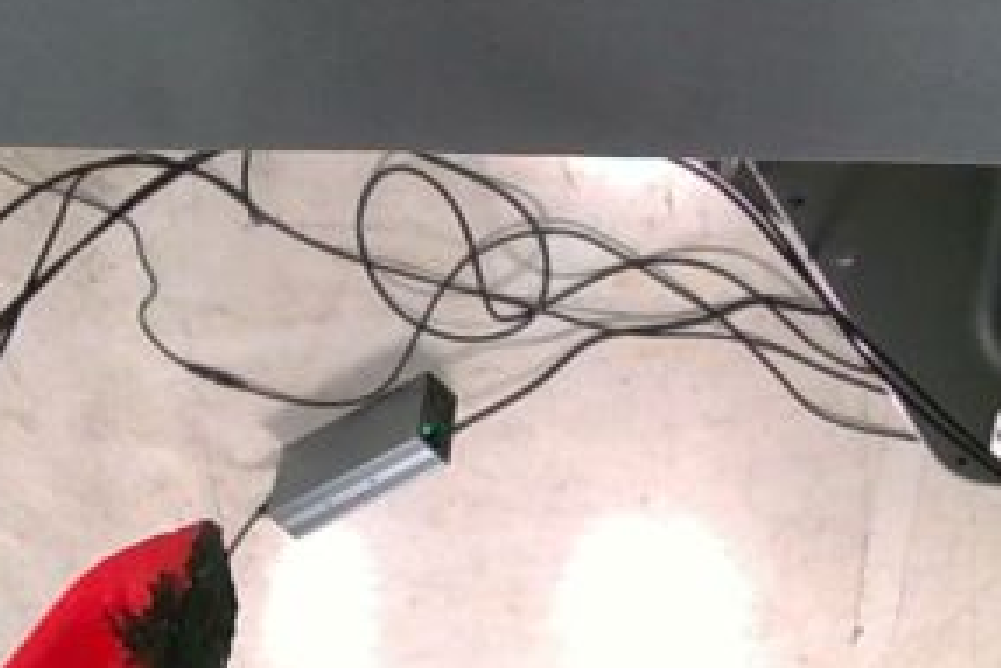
The estimate for the length of the small grey box is 0.22 meters.
